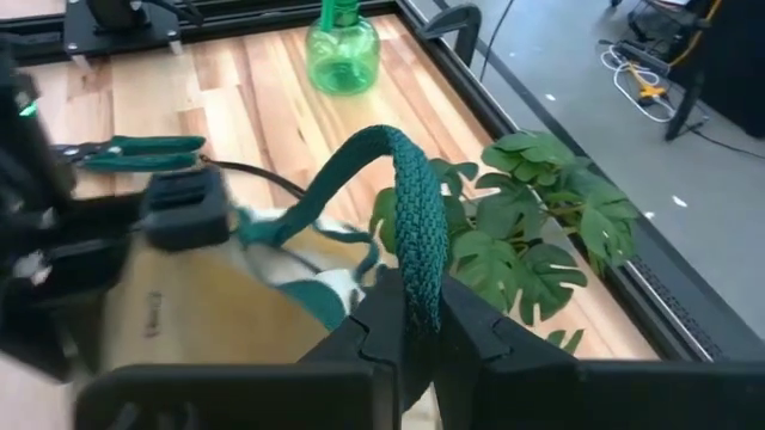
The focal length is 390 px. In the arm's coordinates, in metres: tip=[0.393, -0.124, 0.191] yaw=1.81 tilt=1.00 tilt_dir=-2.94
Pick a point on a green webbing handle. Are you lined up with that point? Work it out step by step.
Green webbing handle: at (416, 287)
Going straight down, the gripper lands at: (417, 282)
Offset right in the picture ≈ -0.004 m
Offset up in the picture ≈ -0.011 m
Picture right, in the arm's axes = (cos(yaw), sin(yaw)) = (cos(1.81), sin(1.81)) = (-0.237, 0.972)
Picture up, in the arm's axes = (-sin(yaw), cos(yaw)) = (-0.972, -0.237)
Move = offset right * picture right + offset up * picture up = -0.004 * (-0.237, 0.972) + (-0.011) * (-0.972, -0.237) = (0.012, -0.001) m
Target = tip + move = (0.393, -0.124) + (0.012, -0.001) = (0.405, -0.125) m
Distance to move = sqrt(0.012^2 + (-0.001)^2) = 0.012 m
Lined up (within 0.02 m)? 0.012 < 0.02, so yes
